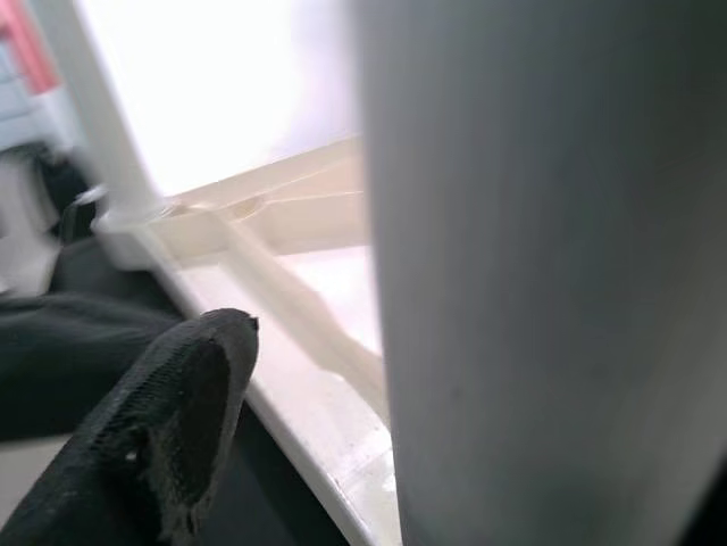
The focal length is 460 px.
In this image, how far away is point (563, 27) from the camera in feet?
0.20

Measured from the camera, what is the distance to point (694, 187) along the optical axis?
0.204ft

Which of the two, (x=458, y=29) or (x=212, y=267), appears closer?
(x=458, y=29)

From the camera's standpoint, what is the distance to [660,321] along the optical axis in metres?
0.07

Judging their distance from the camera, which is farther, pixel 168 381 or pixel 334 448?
pixel 334 448

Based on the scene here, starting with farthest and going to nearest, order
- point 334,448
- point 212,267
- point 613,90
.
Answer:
point 212,267
point 334,448
point 613,90

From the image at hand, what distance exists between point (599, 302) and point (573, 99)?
0.137ft

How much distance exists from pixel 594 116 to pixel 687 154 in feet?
0.04

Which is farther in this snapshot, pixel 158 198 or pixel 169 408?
pixel 158 198

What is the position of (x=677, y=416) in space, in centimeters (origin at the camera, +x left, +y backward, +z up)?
(-4.9, -7.1, -2.3)

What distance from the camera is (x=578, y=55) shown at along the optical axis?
0.201ft

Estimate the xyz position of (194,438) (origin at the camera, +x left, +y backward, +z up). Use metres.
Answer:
(0.026, -0.070, -0.026)

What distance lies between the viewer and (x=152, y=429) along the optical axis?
6.3 centimetres

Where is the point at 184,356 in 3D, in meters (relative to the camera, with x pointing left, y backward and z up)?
(0.028, -0.072, -0.014)

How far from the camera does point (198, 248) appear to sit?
27.0 cm

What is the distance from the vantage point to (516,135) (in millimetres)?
72

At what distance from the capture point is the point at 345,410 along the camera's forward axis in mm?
166

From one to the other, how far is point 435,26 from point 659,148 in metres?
0.04

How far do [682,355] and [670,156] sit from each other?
3.0 centimetres

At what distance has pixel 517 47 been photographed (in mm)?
66

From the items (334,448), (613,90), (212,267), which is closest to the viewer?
(613,90)
